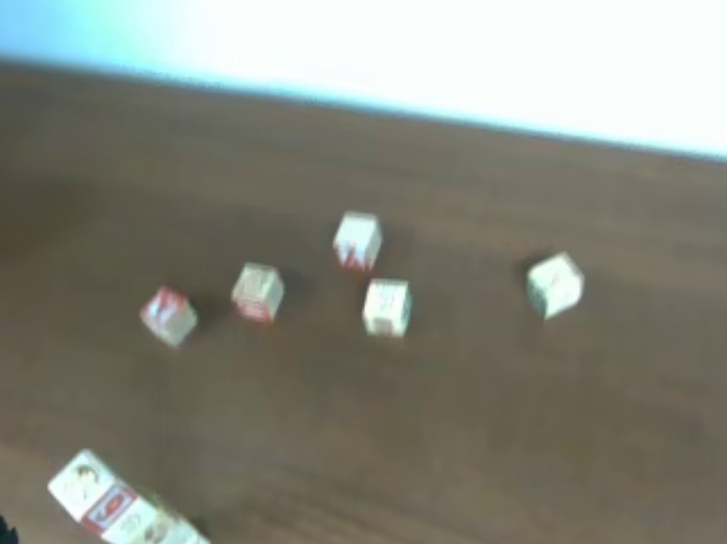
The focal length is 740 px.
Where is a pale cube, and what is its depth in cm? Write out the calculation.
Position in the image: (558, 282)
Edges: (529, 298), (580, 272)
Apparent size = √((580 − 529)² + (298 − 272)²) = 57 px
Actual size ≈ 4.4 cm
Depth = focal length × actual size / apparent size = 740 × 4.4 / 57 = 57.1 cm
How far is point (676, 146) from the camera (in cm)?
66.6
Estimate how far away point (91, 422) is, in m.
0.594
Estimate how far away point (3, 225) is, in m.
0.741
